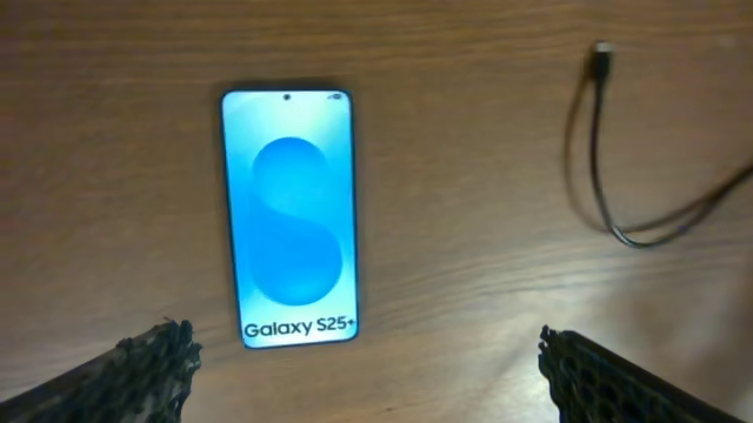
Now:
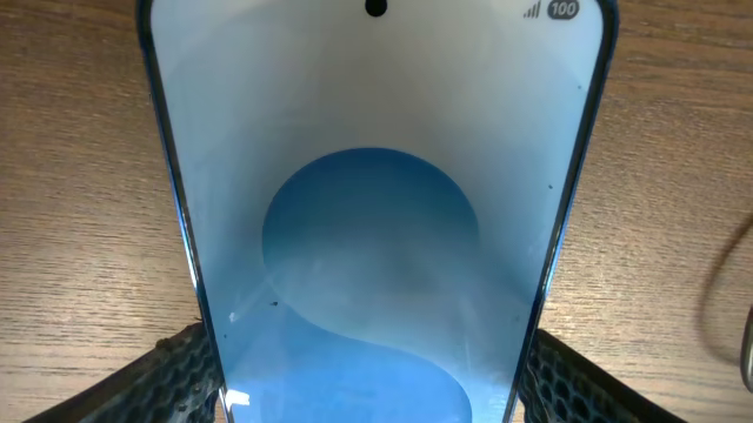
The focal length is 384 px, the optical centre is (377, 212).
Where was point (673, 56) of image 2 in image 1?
[482, 39]
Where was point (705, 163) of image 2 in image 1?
[530, 96]
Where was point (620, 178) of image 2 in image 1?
[482, 116]
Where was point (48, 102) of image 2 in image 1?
[107, 144]
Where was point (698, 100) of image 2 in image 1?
[507, 60]
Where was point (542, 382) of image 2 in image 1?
on the gripper
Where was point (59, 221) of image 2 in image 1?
[115, 229]
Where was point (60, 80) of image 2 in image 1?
[115, 128]
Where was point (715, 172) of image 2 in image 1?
[538, 100]
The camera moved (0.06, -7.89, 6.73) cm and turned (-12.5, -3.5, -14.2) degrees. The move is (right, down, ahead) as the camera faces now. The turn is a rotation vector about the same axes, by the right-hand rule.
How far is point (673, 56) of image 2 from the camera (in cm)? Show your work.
Same point in image 1: (482, 39)
Lens distortion: small
Without the rotation = (482, 39) rotated by (12.5, 3.5, 14.2) degrees = (580, -38)
Shift in y = -38 - 56 = -94 px
Pixels from centre = -38 - 212 = -250 px
Depth = (focal length · move down - pixels from centre · move ahead) / shift = (384 · (-7.89) - (-250) · 6.73) / (-94) = (-3029.76 - (-1682.5)) / (-94) = -1347.26 / (-94) = 14.3 cm
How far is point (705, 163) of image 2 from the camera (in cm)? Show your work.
Same point in image 1: (530, 96)
Lens distortion: small
Without the rotation = (530, 96) rotated by (12.5, 3.5, 14.2) degrees = (610, 43)
Shift in y = 43 - 163 = -120 px
Pixels from centre = 43 - 212 = -169 px
Depth = (focal length · move down - pixels from centre · move ahead) / shift = (384 · (-7.89) - (-169) · 6.73) / (-120) = (-3029.76 - (-1137.37)) / (-120) = -1892.39 / (-120) = 15.8 cm
